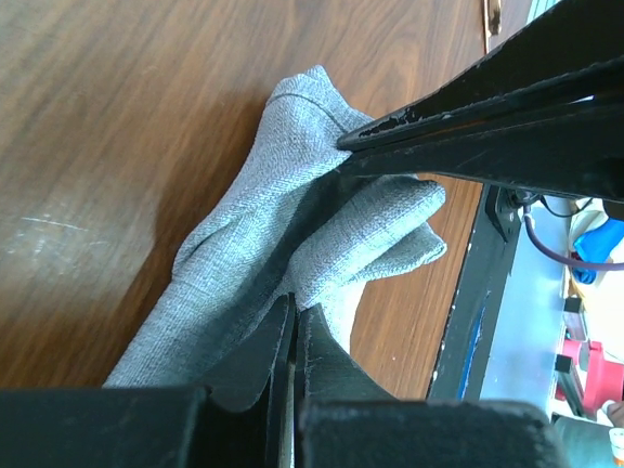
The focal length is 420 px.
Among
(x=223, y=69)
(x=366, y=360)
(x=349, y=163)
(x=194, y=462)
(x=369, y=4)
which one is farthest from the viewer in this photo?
(x=366, y=360)

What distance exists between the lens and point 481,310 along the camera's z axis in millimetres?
392

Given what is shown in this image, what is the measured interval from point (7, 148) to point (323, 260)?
8.9 centimetres

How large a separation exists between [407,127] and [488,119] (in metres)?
0.021

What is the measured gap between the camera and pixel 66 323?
0.387ft

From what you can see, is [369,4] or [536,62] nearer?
[536,62]

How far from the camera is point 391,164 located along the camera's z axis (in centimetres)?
11.7

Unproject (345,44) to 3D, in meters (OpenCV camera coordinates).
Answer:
(0.016, -0.094, 0.208)

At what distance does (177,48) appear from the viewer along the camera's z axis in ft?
0.454

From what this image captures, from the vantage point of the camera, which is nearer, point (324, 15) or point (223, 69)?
point (223, 69)

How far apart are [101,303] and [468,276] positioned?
0.313 meters

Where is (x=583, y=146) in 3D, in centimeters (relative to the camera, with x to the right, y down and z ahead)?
(5.2, -1.7, 7.9)

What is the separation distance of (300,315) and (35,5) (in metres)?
0.106

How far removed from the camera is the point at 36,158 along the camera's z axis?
110mm

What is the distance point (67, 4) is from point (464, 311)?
0.344 metres

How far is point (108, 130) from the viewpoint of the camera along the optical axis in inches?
4.86

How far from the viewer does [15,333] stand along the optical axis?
0.357 feet

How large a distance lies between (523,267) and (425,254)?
432mm

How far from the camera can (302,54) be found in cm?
18.5

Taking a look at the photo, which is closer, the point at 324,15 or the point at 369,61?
the point at 324,15

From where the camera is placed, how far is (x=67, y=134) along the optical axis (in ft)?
0.378

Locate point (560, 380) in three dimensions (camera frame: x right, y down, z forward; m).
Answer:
(0.476, 0.281, 0.786)

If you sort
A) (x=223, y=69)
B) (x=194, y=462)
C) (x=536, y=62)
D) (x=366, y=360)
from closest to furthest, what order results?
(x=194, y=462), (x=536, y=62), (x=223, y=69), (x=366, y=360)
